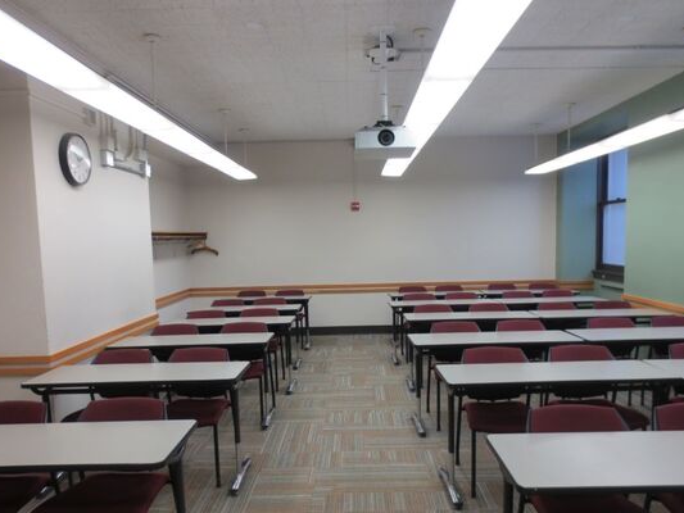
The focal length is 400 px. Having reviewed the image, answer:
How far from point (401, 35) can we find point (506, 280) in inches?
198

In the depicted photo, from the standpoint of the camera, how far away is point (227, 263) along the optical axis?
278 inches

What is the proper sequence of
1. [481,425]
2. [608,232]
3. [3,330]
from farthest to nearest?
[608,232]
[3,330]
[481,425]

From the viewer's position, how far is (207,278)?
707 cm

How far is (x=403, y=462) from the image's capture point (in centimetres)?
300

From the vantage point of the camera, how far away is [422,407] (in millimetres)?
3984

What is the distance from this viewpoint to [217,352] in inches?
126

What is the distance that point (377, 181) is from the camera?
22.8 ft

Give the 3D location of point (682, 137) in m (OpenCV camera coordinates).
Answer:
(3.64, -1.27, 4.18)

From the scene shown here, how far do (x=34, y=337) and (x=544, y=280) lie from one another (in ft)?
23.2

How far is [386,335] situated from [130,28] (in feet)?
18.1

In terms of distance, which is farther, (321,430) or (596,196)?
(596,196)

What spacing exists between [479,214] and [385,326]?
256cm

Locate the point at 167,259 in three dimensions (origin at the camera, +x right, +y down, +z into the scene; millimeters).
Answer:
(-2710, 50, 6239)

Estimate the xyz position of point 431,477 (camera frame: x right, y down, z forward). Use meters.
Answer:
(0.64, 1.56, 2.80)

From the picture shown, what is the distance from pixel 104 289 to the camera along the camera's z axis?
13.2 feet

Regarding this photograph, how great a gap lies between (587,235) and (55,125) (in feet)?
24.2

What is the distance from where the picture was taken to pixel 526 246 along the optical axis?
22.7 feet

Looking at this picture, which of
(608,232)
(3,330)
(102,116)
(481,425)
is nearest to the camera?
(481,425)

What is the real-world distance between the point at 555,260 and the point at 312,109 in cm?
492

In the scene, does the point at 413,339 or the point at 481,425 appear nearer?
the point at 481,425

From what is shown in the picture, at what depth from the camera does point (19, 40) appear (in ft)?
5.85

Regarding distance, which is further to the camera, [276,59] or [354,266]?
[354,266]
